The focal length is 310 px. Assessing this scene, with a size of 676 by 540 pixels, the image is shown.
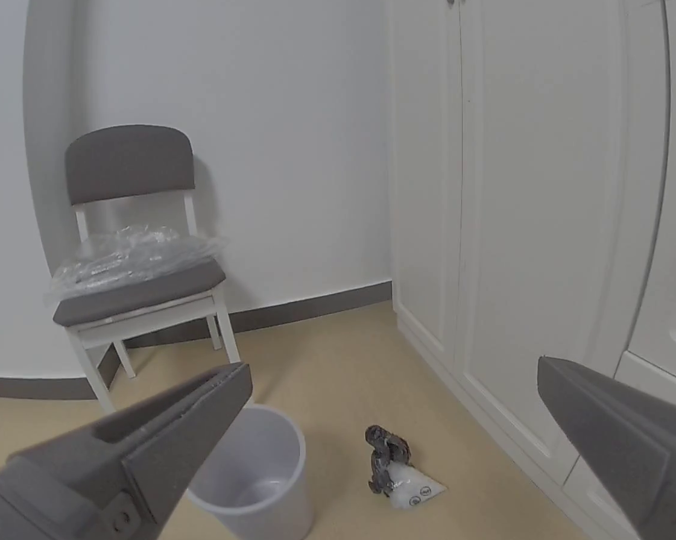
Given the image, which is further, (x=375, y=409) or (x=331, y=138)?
(x=331, y=138)

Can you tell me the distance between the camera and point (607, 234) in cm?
30.7

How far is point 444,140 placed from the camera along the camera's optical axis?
2.030ft

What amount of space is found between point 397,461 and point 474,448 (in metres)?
0.238

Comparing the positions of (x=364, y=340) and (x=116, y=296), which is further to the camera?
(x=364, y=340)

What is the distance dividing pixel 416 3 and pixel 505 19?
1.135 feet

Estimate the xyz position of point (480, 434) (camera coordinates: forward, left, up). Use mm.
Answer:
(716, -348, -438)

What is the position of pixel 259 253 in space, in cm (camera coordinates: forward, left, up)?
(117.3, 29.5, 5.8)

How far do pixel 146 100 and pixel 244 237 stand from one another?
0.582 metres

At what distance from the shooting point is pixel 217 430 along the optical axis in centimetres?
8.1

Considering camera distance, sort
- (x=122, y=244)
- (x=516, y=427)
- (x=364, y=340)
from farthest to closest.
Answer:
(x=364, y=340) > (x=122, y=244) > (x=516, y=427)

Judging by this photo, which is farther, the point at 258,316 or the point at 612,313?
the point at 258,316

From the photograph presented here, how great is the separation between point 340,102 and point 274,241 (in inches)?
22.47

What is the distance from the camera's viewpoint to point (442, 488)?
0.582 meters

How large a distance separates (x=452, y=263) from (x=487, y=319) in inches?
6.22

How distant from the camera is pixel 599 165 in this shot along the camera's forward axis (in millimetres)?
293

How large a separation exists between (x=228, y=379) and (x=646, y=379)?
0.474 meters

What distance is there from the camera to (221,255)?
113.2 cm

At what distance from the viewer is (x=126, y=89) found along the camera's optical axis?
32.69 inches

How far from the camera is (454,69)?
519 mm

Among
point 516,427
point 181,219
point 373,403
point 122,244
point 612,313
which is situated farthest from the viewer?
point 181,219

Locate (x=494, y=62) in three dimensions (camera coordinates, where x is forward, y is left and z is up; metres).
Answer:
(0.414, -0.265, 0.353)

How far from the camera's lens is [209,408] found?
76 mm
